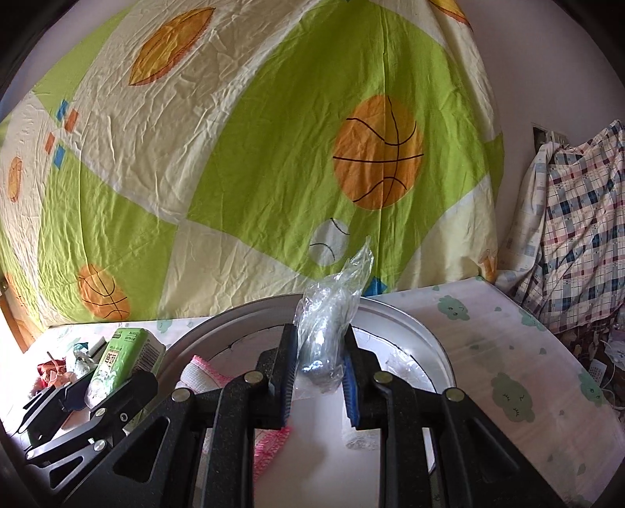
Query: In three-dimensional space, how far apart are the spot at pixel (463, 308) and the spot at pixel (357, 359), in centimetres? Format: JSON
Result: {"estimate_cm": 29.7}
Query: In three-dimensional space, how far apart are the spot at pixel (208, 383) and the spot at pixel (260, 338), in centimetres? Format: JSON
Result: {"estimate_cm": 10.7}
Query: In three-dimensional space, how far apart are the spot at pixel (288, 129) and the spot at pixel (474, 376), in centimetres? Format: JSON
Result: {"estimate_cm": 37.4}
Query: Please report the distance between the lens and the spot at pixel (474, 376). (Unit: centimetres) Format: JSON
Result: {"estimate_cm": 19.5}
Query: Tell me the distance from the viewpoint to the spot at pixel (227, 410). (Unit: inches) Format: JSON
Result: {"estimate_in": 2.4}
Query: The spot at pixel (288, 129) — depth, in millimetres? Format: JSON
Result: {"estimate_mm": 281}
